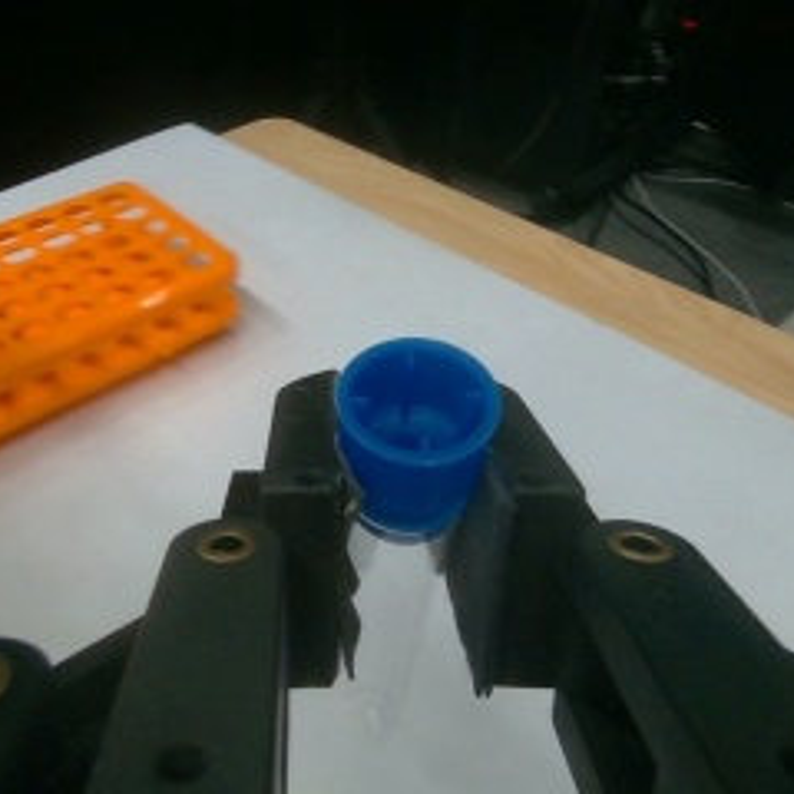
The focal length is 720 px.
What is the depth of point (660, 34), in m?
1.743
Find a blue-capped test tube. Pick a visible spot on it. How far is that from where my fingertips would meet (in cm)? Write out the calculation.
Where the fingertips would meet: at (376, 438), depth ≈ 11.2 cm
Blue-capped test tube: at (415, 435), depth ≈ 8.8 cm
Forward = object depth − fingertip depth = 8.8 − 11.2 = -2.4 cm
Right of the fingertips ≈ 0.3 cm
Down from the fingertips ≈ -0.2 cm
Straight-line distance = √(forward² + right² + down²) = √((-2.4)² + 0.3² + (-0.2)²) = 2.4 cm
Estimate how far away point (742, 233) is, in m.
1.660
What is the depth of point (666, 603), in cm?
6.0
